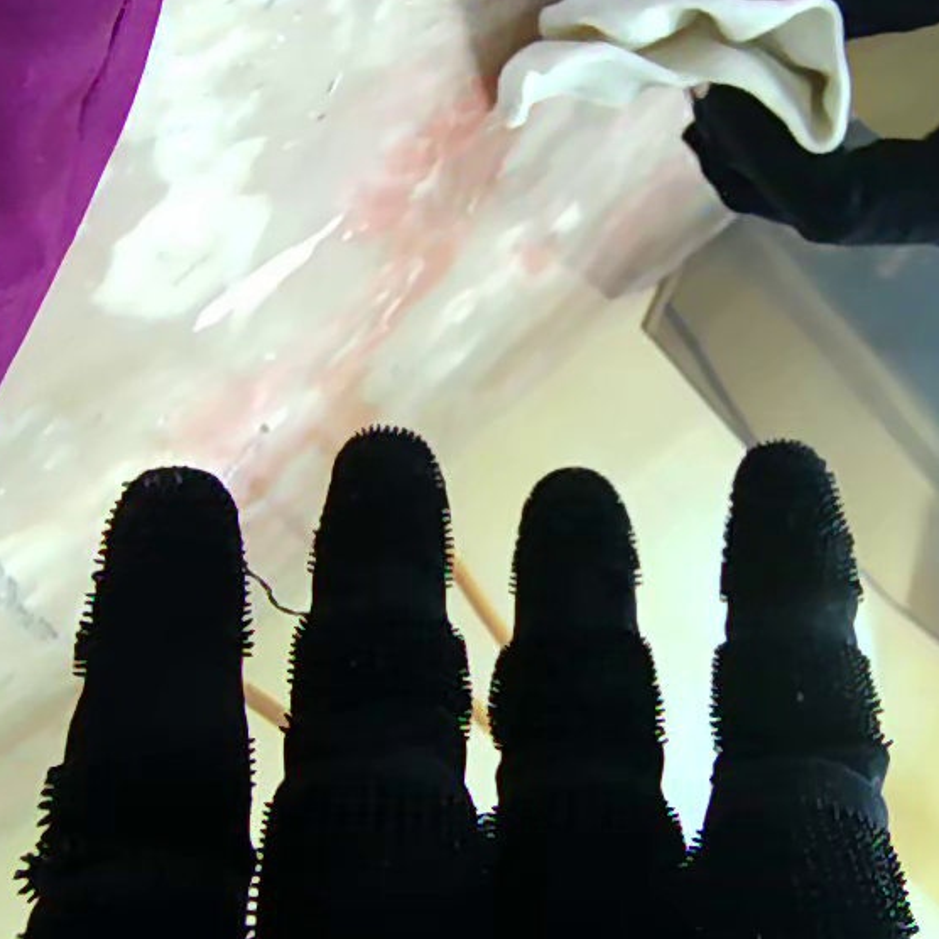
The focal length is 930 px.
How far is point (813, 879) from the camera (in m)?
0.090
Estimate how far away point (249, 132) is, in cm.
17.7
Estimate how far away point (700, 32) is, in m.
0.221
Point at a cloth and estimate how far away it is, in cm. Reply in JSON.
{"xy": [649, 31], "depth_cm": 21.8}
